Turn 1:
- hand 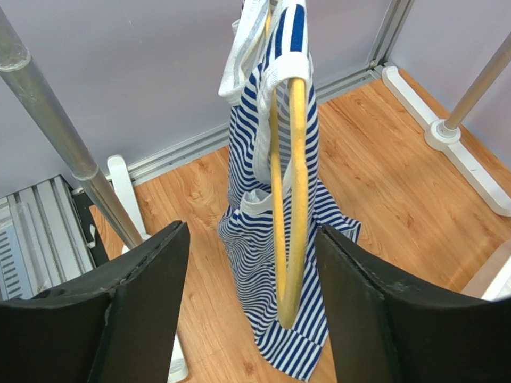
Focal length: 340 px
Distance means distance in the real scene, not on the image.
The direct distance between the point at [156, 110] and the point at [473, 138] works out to 61.3 cm.
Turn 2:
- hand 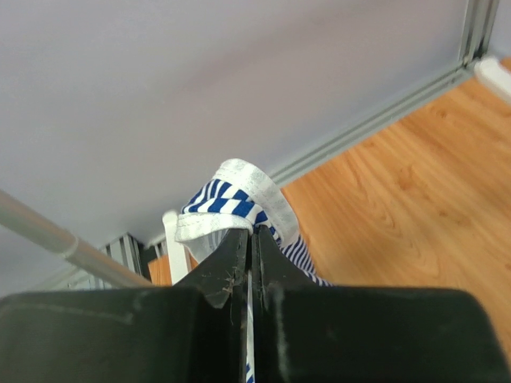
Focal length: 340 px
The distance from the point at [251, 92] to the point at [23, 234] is 36.7 cm.
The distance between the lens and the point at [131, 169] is 54.4 cm.
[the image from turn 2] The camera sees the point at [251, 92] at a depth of 52.9 cm.
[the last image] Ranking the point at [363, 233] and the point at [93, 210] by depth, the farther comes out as the point at [93, 210].
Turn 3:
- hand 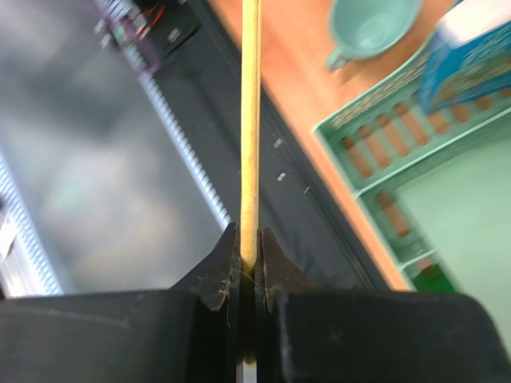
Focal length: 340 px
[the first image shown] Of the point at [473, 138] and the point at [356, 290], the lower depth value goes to the point at [356, 290].
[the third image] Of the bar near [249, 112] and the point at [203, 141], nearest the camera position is the bar near [249, 112].
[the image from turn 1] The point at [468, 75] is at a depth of 64.9 cm.
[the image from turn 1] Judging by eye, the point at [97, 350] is 6.4 cm from the camera.
